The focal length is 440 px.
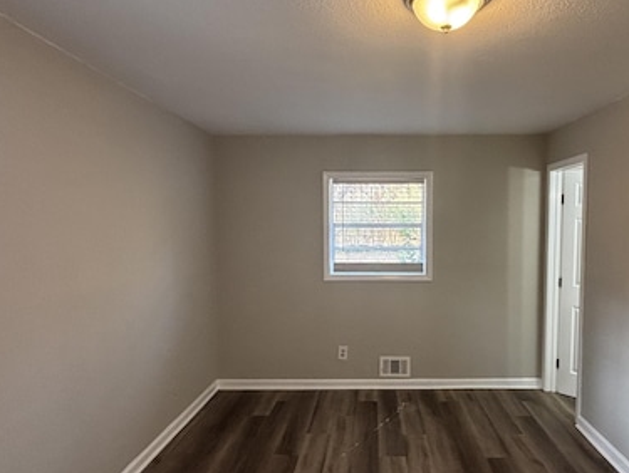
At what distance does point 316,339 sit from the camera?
13.7 feet

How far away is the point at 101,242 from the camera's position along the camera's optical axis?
2562 mm

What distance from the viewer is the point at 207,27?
191 centimetres

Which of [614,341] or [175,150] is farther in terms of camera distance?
[175,150]

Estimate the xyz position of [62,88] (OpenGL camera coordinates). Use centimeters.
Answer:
(-116, 69, -227)

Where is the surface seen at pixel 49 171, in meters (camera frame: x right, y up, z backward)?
(-1.17, 0.28, -2.16)

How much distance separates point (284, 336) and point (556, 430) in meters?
2.46

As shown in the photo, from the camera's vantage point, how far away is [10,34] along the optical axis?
196cm

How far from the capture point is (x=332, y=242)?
4.23m

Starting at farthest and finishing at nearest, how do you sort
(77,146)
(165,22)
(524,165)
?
(524,165) → (77,146) → (165,22)

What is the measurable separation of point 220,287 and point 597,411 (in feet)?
10.9

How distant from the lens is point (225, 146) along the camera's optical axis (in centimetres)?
426

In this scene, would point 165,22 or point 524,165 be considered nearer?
point 165,22

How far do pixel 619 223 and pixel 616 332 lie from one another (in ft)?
2.37

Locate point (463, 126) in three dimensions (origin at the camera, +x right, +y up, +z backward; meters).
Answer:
(1.30, 0.93, -3.63)

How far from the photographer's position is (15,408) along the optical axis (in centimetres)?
195

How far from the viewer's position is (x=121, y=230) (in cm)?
276

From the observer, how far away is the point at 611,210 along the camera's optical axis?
8.92 ft

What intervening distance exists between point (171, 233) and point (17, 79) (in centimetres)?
158

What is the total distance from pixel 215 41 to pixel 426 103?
4.92ft

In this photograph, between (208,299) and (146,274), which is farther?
(208,299)

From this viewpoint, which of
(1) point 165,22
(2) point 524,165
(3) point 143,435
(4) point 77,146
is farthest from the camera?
(2) point 524,165

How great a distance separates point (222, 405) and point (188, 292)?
41.8 inches
